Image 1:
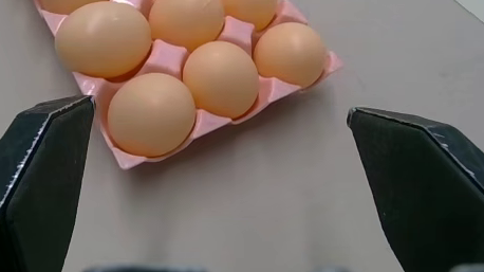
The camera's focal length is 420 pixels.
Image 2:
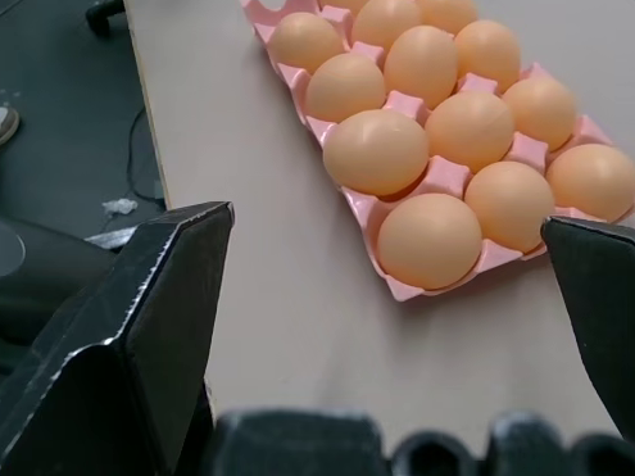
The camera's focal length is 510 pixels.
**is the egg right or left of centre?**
right

